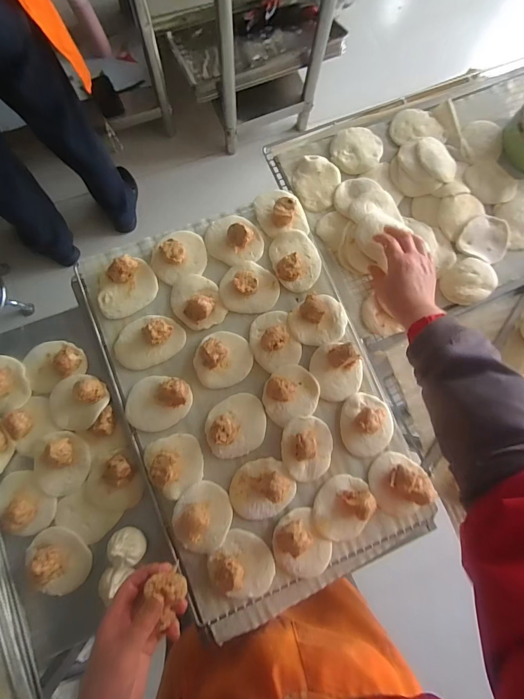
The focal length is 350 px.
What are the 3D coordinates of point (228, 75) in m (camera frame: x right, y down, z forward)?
(-0.106, -0.867, 1.121)

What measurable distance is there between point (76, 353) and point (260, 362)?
0.295 m

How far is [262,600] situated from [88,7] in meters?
1.797

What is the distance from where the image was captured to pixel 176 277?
0.589m

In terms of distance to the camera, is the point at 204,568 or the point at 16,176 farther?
the point at 16,176

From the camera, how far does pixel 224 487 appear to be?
543 mm

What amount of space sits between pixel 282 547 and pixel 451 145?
772 millimetres

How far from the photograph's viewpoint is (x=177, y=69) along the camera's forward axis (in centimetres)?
136.9

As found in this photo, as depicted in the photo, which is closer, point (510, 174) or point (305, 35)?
point (510, 174)

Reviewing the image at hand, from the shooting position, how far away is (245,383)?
57.5cm

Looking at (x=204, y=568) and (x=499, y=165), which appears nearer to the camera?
(x=204, y=568)

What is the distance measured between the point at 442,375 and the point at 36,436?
23.36 inches

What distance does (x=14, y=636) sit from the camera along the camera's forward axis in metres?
0.494

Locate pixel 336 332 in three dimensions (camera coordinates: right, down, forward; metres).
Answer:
(0.123, -0.027, 0.584)

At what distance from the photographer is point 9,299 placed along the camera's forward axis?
50.71 inches

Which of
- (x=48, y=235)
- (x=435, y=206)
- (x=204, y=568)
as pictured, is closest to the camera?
(x=204, y=568)

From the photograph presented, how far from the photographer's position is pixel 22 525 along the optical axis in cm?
51.5

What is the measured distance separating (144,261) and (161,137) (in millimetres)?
1239

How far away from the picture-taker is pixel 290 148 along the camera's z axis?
2.139ft

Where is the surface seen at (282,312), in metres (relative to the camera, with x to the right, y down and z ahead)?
(0.034, -0.063, 0.592)

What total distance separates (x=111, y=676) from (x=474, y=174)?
891 millimetres

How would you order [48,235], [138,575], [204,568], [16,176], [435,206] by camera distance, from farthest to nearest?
[48,235]
[16,176]
[435,206]
[204,568]
[138,575]

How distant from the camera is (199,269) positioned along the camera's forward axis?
603mm
